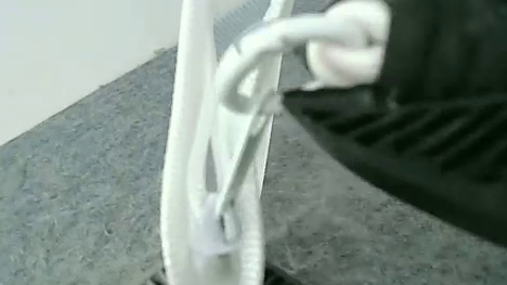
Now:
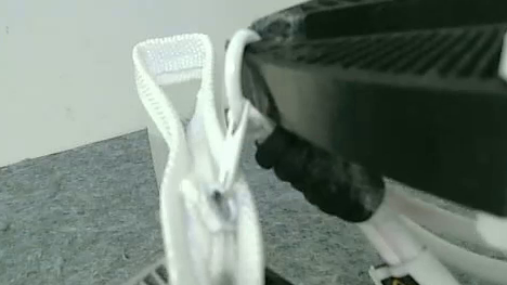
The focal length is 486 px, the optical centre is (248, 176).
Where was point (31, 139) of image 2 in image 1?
out of view
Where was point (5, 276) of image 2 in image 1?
out of view
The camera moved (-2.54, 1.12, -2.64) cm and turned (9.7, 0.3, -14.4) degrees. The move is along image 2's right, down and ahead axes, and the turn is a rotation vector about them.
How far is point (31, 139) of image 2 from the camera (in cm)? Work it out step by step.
Match in image 1: out of view, so can't triangulate
Depth by eye ≈ 50.3 cm
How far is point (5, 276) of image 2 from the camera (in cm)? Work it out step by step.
Match in image 1: out of view, so can't triangulate
Depth by eye ≈ 36.5 cm
